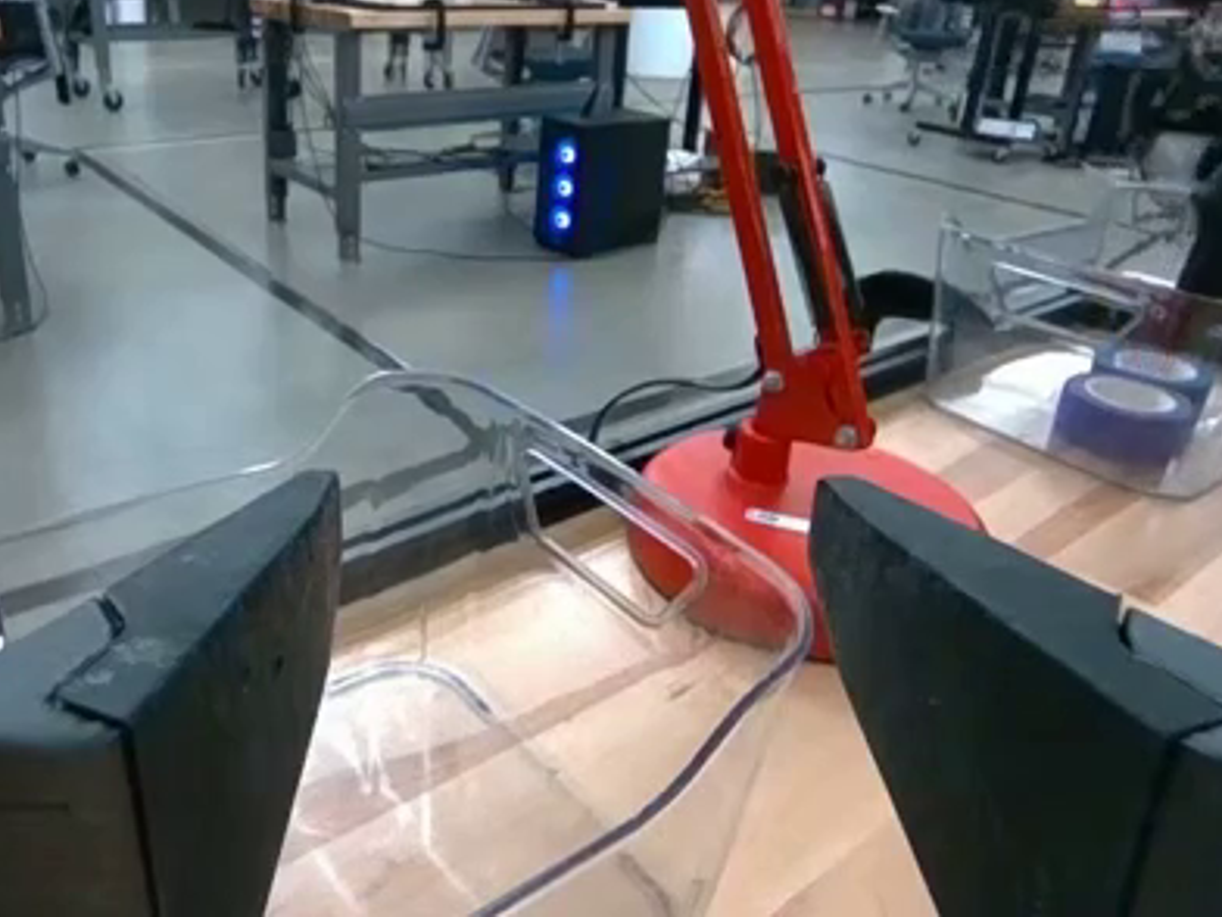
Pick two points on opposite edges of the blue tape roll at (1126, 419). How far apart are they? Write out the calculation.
Physical size ≈ 4.3 cm
Edges: (1112, 459), (1138, 379)
Size in the image = √((1138 − 1112)² + (459 − 379)²) = 84 px
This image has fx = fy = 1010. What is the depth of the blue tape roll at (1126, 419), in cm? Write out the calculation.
Depth = focal length × physical size ÷ size in the image = 1010 × 4.3 ÷ 84 = 51.7 cm
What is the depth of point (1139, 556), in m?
0.439
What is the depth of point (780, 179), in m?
0.391
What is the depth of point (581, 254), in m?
3.677
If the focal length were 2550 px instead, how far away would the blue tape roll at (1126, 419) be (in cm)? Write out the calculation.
Depth = focal length × physical size ÷ size in the image = 2550 × 4.3 ÷ 84 = 130.5 cm
